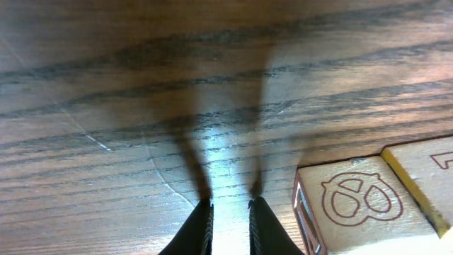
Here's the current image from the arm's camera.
Centring the red-line drawing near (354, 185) horizontally in the frame: does it need to travel right or left?
Answer: left
Which way must the pretzel-marked block near (361, 218) move to be centred horizontally in the photo, right or left?
Answer: left
Is the red-line drawing too wide to fit between gripper fingers opened all the way to 3 cm? Write 1 for yes and 0 for no.
Answer: 0
